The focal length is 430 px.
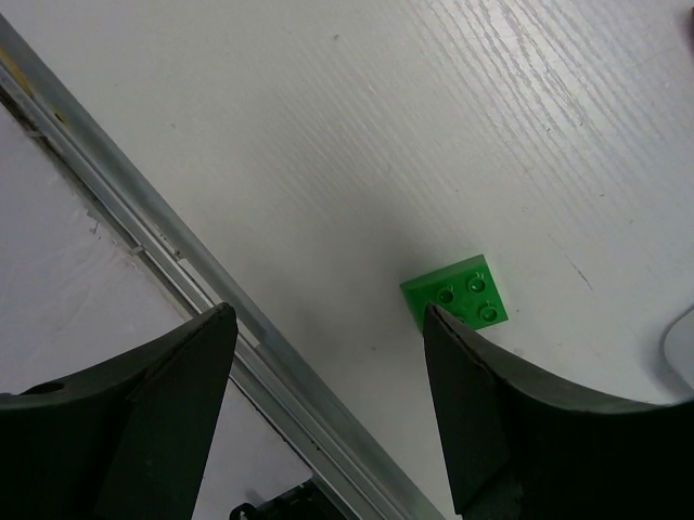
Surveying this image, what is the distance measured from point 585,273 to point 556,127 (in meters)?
0.074

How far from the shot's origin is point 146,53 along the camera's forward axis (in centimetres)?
22.7

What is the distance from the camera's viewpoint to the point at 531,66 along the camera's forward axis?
0.192 metres

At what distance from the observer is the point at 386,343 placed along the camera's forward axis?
248mm

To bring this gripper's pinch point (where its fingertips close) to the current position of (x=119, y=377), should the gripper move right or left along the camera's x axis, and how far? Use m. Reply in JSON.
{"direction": "left", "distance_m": 0.038}

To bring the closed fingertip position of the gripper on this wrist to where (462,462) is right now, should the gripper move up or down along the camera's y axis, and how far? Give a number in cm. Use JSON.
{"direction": "down", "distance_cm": 3.1}

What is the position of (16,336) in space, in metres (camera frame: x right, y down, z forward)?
(-0.239, 0.051, 0.304)

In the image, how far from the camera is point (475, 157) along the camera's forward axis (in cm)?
20.8

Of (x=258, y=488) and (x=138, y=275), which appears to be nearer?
(x=138, y=275)

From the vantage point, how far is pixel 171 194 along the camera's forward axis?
249 millimetres

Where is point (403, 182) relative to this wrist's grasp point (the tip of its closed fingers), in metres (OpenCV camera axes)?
(0.035, -0.060, 0.070)

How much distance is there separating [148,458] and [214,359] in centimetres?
4.2

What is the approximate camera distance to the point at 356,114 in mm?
214

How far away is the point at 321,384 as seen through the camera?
26.6 cm

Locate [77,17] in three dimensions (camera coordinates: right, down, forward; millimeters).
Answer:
(-147, -136, 229)

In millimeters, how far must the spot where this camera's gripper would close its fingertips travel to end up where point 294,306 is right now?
108

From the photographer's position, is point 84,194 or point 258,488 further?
point 258,488

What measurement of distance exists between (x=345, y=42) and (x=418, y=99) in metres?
0.045

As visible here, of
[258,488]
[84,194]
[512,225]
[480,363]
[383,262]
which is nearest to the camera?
[480,363]

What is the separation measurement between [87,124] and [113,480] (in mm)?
241

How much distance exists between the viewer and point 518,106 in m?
0.198

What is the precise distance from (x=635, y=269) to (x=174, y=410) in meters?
0.216

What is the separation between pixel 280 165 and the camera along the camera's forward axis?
0.230 meters

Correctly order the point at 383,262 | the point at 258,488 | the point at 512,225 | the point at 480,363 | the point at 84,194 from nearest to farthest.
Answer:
1. the point at 480,363
2. the point at 512,225
3. the point at 383,262
4. the point at 84,194
5. the point at 258,488

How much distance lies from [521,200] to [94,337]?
282 mm

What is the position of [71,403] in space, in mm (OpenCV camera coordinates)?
(-41, 20, 63)

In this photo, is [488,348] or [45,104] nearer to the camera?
[488,348]
